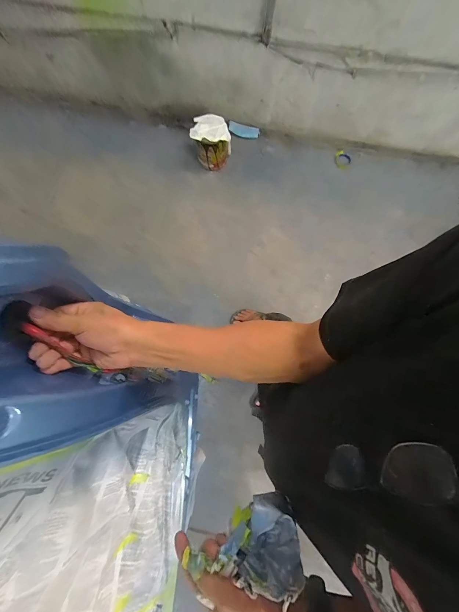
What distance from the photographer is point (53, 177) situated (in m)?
1.592

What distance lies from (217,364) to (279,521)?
20.3 cm

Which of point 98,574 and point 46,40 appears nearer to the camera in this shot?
point 98,574

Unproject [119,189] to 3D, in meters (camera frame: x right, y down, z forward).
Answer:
(-0.677, -0.720, 1.645)

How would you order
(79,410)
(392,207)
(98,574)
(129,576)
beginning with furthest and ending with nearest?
(392,207), (129,576), (98,574), (79,410)

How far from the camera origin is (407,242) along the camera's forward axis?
1372 mm

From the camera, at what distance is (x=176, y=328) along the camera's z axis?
356mm

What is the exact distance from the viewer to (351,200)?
52.86 inches

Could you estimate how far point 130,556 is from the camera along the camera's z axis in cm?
58.8

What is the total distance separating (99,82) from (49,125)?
40.9cm

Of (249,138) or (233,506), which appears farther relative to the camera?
(249,138)

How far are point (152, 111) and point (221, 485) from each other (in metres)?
1.919

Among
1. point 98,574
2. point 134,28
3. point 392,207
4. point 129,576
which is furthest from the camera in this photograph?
point 392,207

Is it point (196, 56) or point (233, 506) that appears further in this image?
point (233, 506)

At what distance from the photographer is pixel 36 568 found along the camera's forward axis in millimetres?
371

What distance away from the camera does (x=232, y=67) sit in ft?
3.500

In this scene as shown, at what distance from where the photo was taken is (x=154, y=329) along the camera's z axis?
1.134 feet

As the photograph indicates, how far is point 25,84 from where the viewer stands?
134.3cm

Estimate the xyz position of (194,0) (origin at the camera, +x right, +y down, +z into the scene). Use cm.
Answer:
(-13.9, -122.2, 106.6)

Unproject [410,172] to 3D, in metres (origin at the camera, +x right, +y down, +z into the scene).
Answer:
(0.799, -0.590, 1.175)

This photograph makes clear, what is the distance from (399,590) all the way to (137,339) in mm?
321

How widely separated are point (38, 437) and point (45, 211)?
180.5 cm

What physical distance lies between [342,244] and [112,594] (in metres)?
1.430
